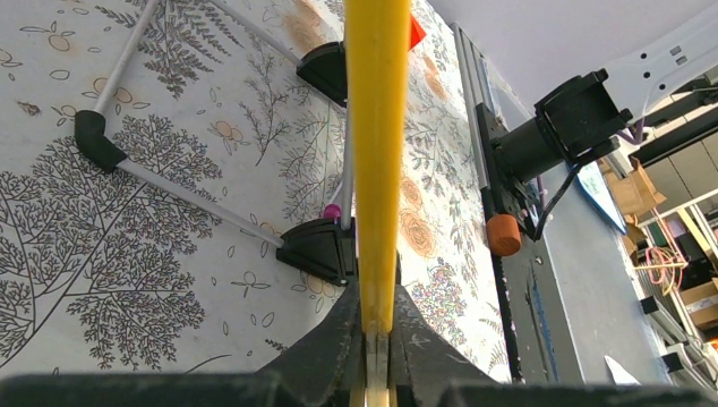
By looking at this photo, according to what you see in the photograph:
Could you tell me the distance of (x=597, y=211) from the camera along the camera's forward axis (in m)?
0.93

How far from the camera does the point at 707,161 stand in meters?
3.72

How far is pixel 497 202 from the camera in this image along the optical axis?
0.50 meters

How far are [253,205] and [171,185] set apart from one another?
4.4 centimetres

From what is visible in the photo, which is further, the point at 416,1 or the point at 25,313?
the point at 416,1

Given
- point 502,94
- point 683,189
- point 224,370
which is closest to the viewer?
point 224,370

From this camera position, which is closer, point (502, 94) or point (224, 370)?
point (224, 370)

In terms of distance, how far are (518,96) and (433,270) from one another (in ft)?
2.09

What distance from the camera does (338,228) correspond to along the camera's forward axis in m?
0.26

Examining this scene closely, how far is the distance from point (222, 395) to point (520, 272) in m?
0.48

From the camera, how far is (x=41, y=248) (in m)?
0.17

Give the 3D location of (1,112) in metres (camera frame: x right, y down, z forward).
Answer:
(-0.129, -0.032, 0.183)

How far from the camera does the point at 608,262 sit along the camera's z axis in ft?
2.61

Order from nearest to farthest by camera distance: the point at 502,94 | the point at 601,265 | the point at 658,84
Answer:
the point at 658,84, the point at 601,265, the point at 502,94

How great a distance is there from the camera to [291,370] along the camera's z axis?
0.262 ft

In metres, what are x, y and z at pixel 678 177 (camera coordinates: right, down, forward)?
(2.613, -0.215, 3.840)

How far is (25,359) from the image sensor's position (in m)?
0.15

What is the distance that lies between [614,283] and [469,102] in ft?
1.28

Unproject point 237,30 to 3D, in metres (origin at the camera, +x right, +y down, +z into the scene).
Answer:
(-0.077, -0.110, 0.322)

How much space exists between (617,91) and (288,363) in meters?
0.50

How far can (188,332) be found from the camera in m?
0.19

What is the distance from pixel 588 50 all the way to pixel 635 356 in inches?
19.98

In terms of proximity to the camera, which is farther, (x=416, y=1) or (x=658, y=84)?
(x=416, y=1)
